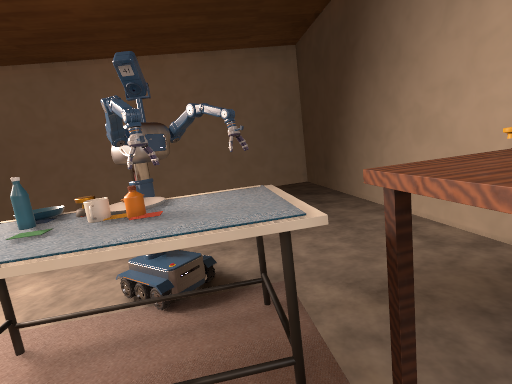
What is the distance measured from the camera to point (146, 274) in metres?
2.088

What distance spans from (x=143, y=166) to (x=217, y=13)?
12.098 ft

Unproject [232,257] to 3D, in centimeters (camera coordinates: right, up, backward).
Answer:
(-22.8, -63.4, -275.7)

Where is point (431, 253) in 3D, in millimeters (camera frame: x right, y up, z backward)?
(1435, -503, -2327)

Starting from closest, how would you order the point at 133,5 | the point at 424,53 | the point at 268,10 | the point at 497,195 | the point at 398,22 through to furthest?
the point at 497,195
the point at 424,53
the point at 398,22
the point at 133,5
the point at 268,10

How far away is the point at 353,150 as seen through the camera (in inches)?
182.25

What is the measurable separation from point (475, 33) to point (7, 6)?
5.397m

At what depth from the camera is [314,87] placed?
584.8 centimetres

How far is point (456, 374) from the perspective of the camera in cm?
118.7

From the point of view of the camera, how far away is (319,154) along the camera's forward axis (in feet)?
20.009

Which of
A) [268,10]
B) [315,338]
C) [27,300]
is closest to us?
[315,338]

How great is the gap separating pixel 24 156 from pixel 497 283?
7.840 metres

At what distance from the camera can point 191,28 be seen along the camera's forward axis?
16.666 feet

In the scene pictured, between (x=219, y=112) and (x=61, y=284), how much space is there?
2.199 m

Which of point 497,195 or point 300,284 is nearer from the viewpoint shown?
point 497,195

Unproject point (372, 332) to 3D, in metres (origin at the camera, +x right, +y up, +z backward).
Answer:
(0.612, -0.738, -1.496)

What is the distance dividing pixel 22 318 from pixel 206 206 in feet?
6.114

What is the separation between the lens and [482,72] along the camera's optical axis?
2.341 meters

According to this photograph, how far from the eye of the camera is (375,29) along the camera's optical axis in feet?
11.912

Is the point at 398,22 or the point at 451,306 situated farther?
the point at 398,22

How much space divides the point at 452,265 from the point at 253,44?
5.825m

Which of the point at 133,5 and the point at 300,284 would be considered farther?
the point at 133,5

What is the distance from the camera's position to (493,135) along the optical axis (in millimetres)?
2325
